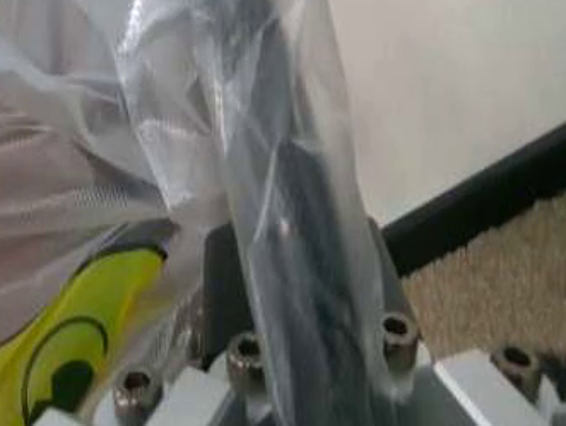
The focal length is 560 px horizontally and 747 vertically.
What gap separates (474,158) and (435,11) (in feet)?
0.361

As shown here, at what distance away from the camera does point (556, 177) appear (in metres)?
0.478

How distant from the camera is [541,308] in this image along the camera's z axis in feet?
1.481

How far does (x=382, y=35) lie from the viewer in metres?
0.409

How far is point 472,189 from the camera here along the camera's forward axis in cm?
48.3

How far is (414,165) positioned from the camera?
0.471 m

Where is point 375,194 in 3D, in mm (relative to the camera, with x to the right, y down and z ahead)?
(76, -12, 483)

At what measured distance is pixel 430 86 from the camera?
17.07 inches

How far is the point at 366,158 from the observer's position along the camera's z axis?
0.464 m

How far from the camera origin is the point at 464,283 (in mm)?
494

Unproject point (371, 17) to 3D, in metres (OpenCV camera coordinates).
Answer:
(0.061, -0.103, 0.401)

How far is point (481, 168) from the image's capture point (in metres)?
0.477

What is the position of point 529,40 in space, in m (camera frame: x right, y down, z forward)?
(0.175, -0.093, 0.420)
